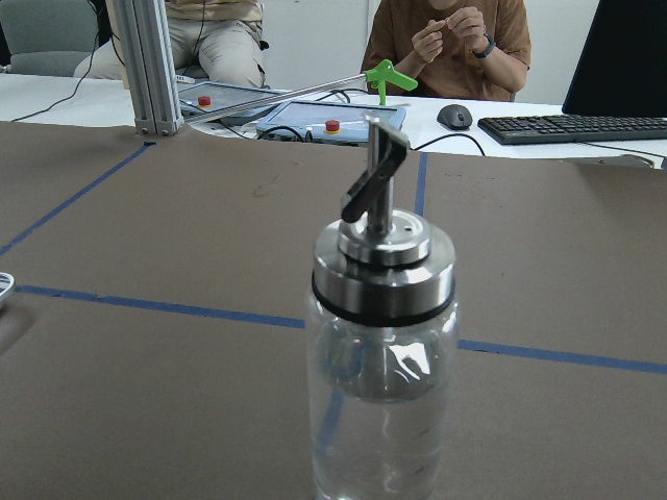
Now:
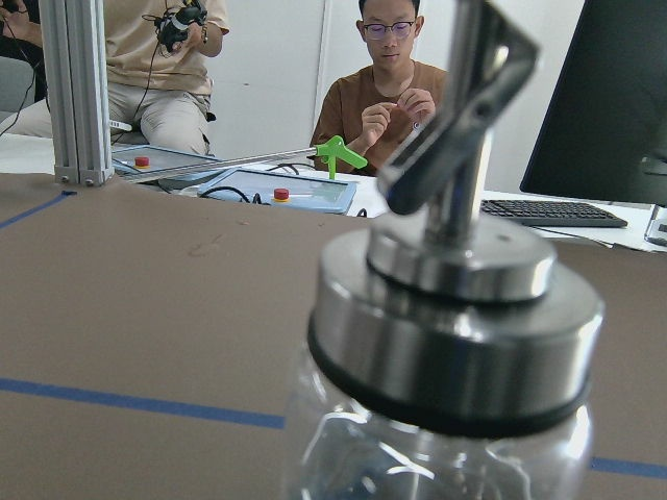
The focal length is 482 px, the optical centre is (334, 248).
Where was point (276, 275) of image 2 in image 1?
[325, 211]
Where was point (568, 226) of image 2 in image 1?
[622, 140]
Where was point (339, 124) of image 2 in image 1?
[390, 42]
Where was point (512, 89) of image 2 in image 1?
[396, 163]
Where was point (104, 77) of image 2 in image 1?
[168, 36]
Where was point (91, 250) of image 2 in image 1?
[175, 195]
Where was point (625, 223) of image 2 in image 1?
out of view
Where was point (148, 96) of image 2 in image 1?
[204, 28]
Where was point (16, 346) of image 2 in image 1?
[134, 275]
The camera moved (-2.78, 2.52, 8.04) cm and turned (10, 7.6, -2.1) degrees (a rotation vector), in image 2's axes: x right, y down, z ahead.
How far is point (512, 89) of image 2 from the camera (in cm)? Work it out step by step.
Same point in image 1: (396, 163)
Lens distortion: small
With the camera's turn undone = (396, 163) rotated by (-10, -7.6, 2.1) degrees = (333, 250)
Parallax in x = 333 - 512 = -179 px
Pixels from centre = 333 - 334 = -1 px
Depth = (focal length × move right - pixels from centre × move ahead) / parallax = (482 × (-2.78) - (-1) × 8.04) / (-179) = (-1339.96 - (-8.04)) / (-179) = -1331.92 / (-179) = 7.4 cm
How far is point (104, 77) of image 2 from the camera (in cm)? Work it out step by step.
Same point in image 1: (168, 36)
Lens distortion: small
With the camera's turn undone = (168, 36) rotated by (-10, -7.6, 2.1) degrees = (112, 115)
Parallax in y = 115 - 77 = 38 px
Pixels from centre = 115 - 248 = -133 px
Depth = (focal length × move down - pixels from centre × move ahead) / parallax = (482 × 2.52 - (-133) × 8.04) / 38 = (1214.64 - (-1069.32)) / 38 = 2283.96 / 38 = 60.1 cm
